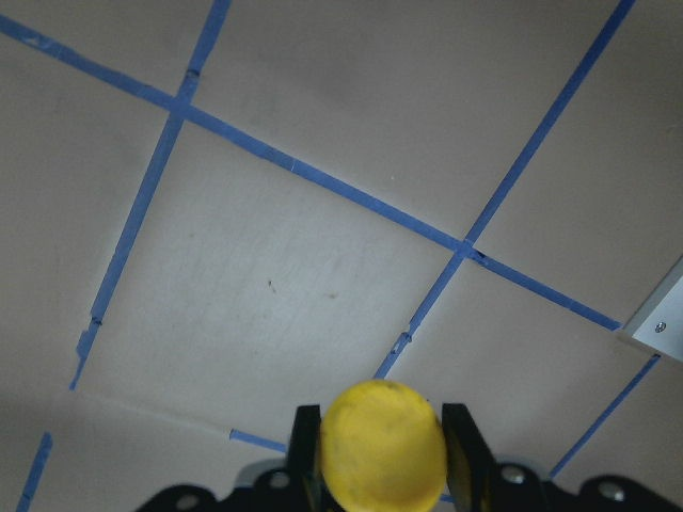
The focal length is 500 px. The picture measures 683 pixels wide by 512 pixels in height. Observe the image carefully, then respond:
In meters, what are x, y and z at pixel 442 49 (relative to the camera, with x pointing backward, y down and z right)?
(-0.339, -0.141, 0.067)

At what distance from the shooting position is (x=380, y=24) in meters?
0.327

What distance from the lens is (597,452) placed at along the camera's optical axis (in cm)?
53.9

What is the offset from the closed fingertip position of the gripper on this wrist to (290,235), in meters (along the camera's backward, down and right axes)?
(-0.221, -0.074, -0.052)

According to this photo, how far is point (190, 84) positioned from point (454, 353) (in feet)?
1.023

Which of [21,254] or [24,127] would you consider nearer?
[24,127]

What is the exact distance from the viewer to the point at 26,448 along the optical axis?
0.429 metres

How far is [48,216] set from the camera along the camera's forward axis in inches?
13.71

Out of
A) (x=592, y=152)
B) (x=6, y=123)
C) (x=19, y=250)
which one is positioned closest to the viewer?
(x=6, y=123)

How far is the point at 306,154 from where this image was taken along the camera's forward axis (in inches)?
14.03

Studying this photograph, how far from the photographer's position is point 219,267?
38.4 cm

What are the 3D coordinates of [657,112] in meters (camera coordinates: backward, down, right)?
(-0.381, -0.111, 0.242)

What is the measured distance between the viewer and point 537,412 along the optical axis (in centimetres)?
49.9

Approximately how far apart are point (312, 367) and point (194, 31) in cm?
27.8

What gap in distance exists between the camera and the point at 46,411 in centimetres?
41.6

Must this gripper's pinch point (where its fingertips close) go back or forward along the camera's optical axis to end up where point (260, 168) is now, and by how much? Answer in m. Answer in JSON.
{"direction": "forward", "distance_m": 0.195}

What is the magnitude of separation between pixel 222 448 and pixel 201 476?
0.040m

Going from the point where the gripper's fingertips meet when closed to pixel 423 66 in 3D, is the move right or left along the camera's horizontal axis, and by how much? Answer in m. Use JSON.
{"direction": "right", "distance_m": 0.043}

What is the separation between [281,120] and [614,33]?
24.4 cm

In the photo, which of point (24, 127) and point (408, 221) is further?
point (408, 221)

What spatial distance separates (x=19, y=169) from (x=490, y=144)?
1.087ft

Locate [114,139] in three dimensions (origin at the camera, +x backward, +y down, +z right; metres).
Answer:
(-0.333, -0.079, -0.154)

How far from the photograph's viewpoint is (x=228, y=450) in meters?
0.463

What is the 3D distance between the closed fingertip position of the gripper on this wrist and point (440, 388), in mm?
325

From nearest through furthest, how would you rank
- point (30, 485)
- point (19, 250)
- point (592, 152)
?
1. point (19, 250)
2. point (592, 152)
3. point (30, 485)

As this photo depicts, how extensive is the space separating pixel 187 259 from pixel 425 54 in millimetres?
227

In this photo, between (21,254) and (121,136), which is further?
(21,254)
